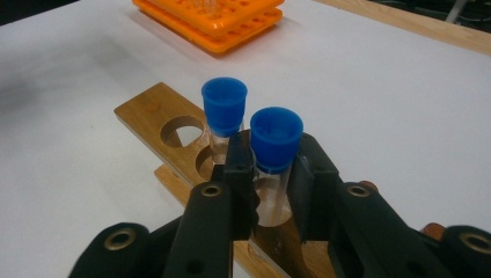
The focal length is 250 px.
Question: Quick question, how long is the blue screw cap at (224, 90)? Tell me briefly.
Answer: Probably 2.0 centimeters.

Question: Looking at the picture, what's the actual width of the blue screw cap at (224, 90)? Tell me briefly.
Answer: Approximately 1.2 centimeters.

Question: Please estimate how far the orange rack at (217, 24) lies from the blue screw cap at (224, 90). Tell me briefly.
Answer: Looks like 23.8 centimeters.

Question: Estimate the camera's range to the blue-capped test tube at (277, 124). Tell me briefly.
Answer: Roughly 7.9 centimeters from the viewpoint.

Question: When you look at this photo, can you tell me which of the two, the orange rack at (217, 24) or the blue screw cap at (224, 90), is positioned farther away from the camera that took it? Tell me briefly.
Answer: The orange rack is the more distant one.

